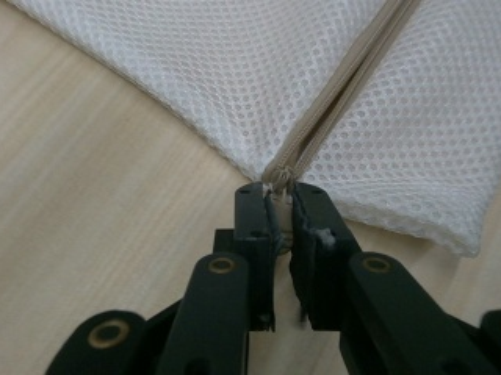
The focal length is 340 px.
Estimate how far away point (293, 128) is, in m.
0.133
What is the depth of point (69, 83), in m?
0.152
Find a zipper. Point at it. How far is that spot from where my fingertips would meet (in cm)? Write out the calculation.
Where the fingertips would meet: at (279, 210), depth: about 11.4 cm
Zipper: at (342, 102), depth: about 13.3 cm
Forward = object depth - fingertip depth = 13.3 - 11.4 = 1.9 cm
Right of the fingertips: about 2.6 cm
Down from the fingertips: about -4.1 cm
Distance = sqrt(forward^2 + right^2 + down^2) = sqrt(1.9^2 + 2.6^2 + (-4.1)^2) = 5.2 cm
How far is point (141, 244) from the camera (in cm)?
13.3
